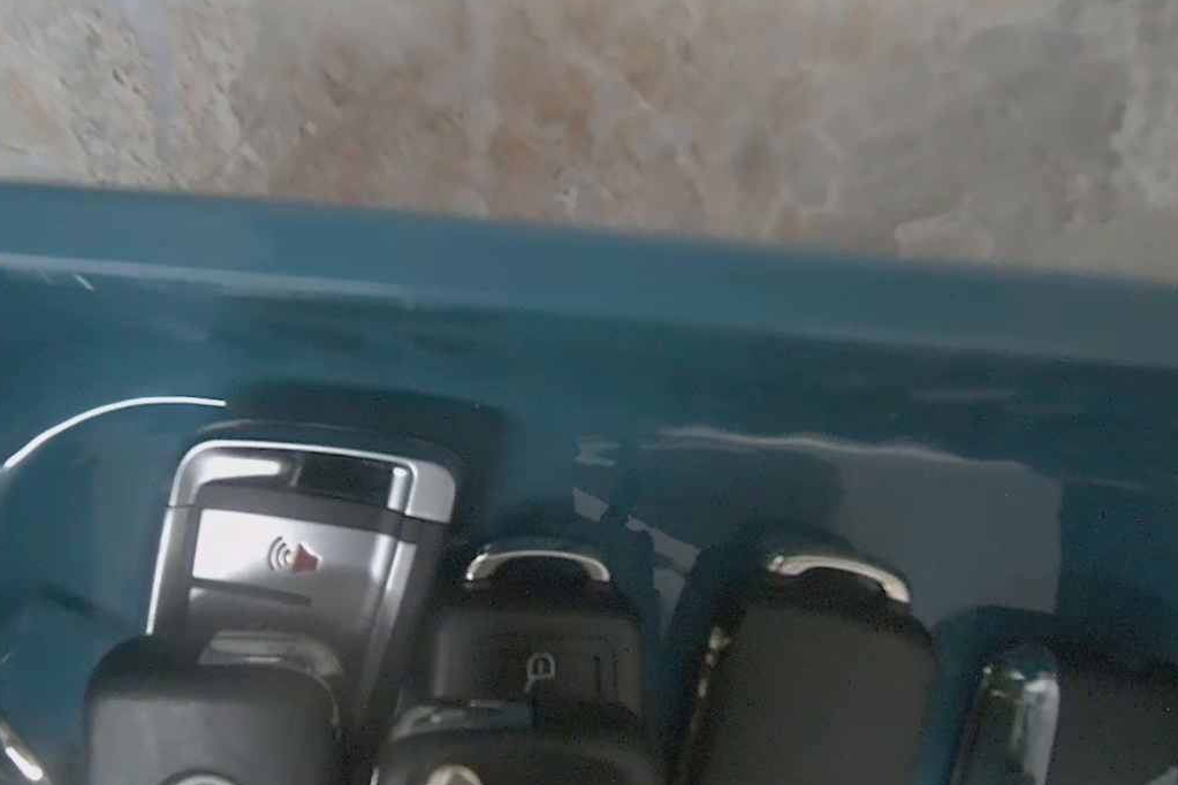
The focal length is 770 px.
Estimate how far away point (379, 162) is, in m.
0.122
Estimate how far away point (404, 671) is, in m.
0.115
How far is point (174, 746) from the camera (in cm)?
9.7
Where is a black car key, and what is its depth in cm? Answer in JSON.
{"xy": [533, 631], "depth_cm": 11.4}
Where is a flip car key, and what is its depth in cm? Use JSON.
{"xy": [810, 717], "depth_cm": 11.4}
